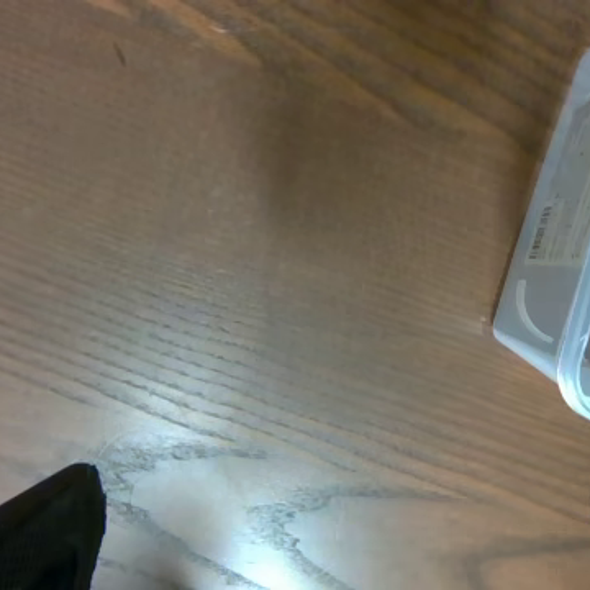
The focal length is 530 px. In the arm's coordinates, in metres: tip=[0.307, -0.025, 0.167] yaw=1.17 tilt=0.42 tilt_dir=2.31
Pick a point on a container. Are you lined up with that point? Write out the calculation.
Container: pixel (584, 264)
Going straight down, the gripper lands at: (300, 334)
Gap right in the image ≈ 0.094 m
Gap up in the image ≈ 0.039 m
Image right, in the arm's axes = (cos(yaw), sin(yaw)) = (cos(1.17), sin(1.17)) = (0.390, 0.921)
Image up, in the arm's axes = (-sin(yaw), cos(yaw)) = (-0.921, 0.390)
Move = gap right × image right + gap up × image up = 0.094 × (0.390, 0.921) + 0.039 × (-0.921, 0.390) = (0.001, 0.102) m
Target = tip + move = (0.307, -0.025) + (0.001, 0.102) = (0.308, 0.077) m
Length of the move = √(0.001² + 0.102²) = 0.102 m
Lined up (within 0.02 m)? 0.102 ≥ 0.02, so no
